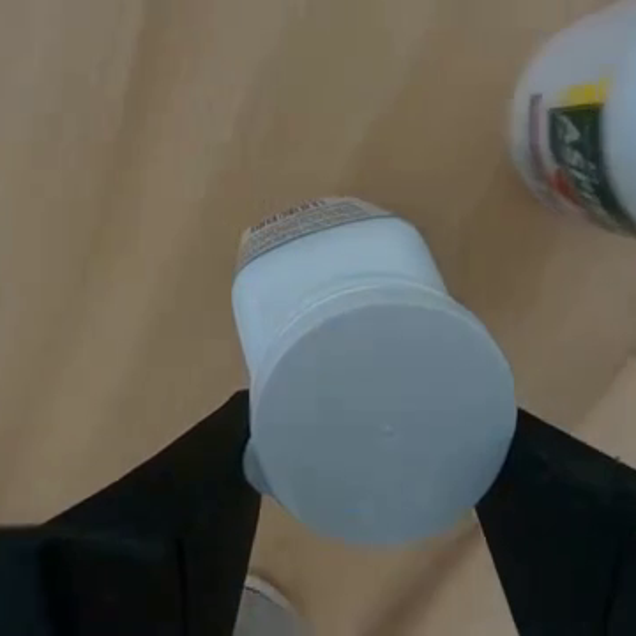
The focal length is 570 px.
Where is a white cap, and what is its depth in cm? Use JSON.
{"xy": [380, 396], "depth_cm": 8.1}
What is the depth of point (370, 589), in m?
0.246
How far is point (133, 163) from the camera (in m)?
0.147
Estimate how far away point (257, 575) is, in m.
0.190
